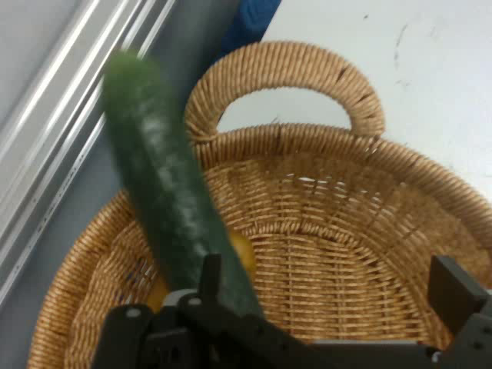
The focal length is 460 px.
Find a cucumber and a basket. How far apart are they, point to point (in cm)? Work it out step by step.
Cucumber: pixel (157, 165), depth ≈ 21.7 cm
Basket: pixel (346, 213), depth ≈ 30.4 cm
Difference in the image plane ≈ 11.0 cm
Depth difference = 30.4 - 21.7 = 8.7 cm
Total distance = √(difference in the image plane² + depth difference²) = √(11.0² + 8.7²) = 14.0 cm
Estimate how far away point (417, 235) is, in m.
0.28
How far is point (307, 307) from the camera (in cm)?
30.0
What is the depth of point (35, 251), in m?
0.48
